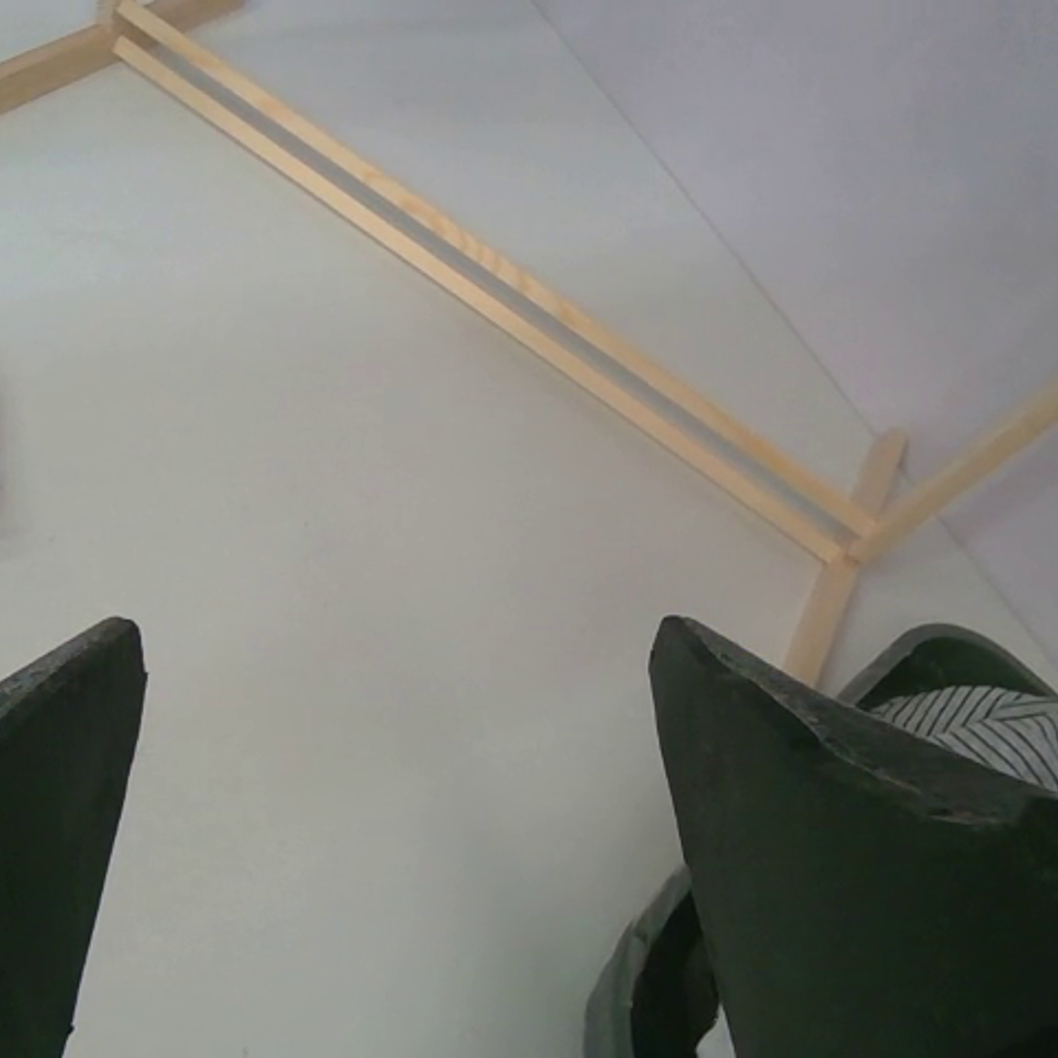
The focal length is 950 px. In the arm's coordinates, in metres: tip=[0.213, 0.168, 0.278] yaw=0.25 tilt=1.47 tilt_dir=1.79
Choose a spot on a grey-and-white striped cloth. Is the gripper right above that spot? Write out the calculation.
Grey-and-white striped cloth: pixel (1021, 732)
Spot straight below the gripper: (221, 940)
Offset right in the picture: about 0.330 m
Offset up in the picture: about 0.083 m
Picture right, in the arm's axes = (cos(yaw), sin(yaw)) = (cos(0.25), sin(0.25)) = (0.969, 0.247)
Picture up, in the arm's axes = (-sin(yaw), cos(yaw)) = (-0.247, 0.969)
Move = offset right * picture right + offset up * picture up = 0.330 * (0.969, 0.247) + 0.083 * (-0.247, 0.969) = (0.299, 0.162) m
New position = tip + move = (0.213, 0.168) + (0.299, 0.162) = (0.512, 0.330) m
Length of the move = sqrt(0.299^2 + 0.162^2) = 0.340 m
Lined up (within 0.02 m)? 0.340 >= 0.02, so no
